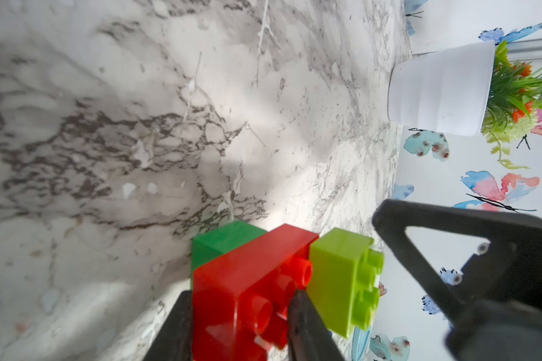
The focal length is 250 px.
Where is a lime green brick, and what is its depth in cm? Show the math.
Pixel: (343, 291)
Edge pixels: (312, 279), (376, 287)
Span in pixels = sqrt((376 - 312)^2 + (287 - 279)^2) = 64 px
Physical span: about 2.3 cm
Depth = focal length * physical span / span in pixels = 250 * 2.3 / 64 = 9.0 cm
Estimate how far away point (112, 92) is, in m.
0.079
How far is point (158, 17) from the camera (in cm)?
8.8
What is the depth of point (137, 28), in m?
0.082
